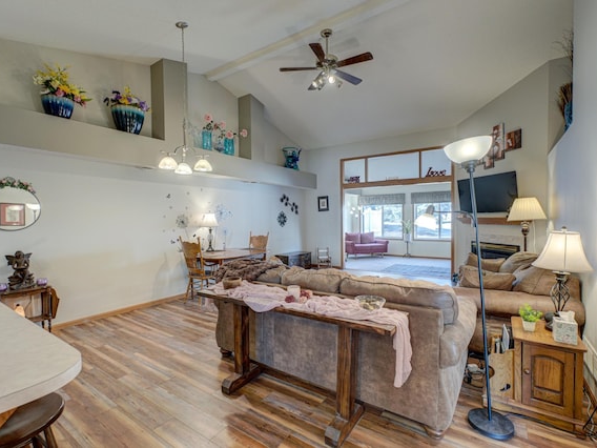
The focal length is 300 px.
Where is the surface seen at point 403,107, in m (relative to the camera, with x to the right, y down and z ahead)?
(1.95, -2.15, 5.51)

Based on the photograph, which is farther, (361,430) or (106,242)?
(106,242)

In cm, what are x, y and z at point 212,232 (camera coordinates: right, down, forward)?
(-164, 17, 586)

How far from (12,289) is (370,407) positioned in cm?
387

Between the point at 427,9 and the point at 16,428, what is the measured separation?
4733mm

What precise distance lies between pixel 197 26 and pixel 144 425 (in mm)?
4091

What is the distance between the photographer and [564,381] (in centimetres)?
187

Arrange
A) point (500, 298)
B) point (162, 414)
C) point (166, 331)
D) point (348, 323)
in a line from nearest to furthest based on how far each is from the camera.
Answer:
point (348, 323) < point (162, 414) < point (500, 298) < point (166, 331)

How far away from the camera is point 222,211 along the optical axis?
6.03m

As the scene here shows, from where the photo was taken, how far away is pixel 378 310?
1849 millimetres

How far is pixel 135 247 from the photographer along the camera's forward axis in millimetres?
4713

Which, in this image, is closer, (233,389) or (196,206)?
(233,389)

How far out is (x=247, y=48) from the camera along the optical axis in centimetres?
443

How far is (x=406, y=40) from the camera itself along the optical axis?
4.00 meters

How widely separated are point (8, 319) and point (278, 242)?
6095mm

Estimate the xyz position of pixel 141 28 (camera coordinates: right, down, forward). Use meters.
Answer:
(-1.84, -2.30, 3.63)

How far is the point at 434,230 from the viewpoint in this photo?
10.1 metres

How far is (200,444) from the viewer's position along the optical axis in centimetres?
188

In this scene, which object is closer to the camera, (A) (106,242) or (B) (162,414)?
(B) (162,414)

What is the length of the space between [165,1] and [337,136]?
14.8ft

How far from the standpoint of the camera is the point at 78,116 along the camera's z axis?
158 inches

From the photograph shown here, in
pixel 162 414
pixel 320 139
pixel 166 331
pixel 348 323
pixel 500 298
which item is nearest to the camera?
pixel 348 323

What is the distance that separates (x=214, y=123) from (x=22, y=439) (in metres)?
5.30
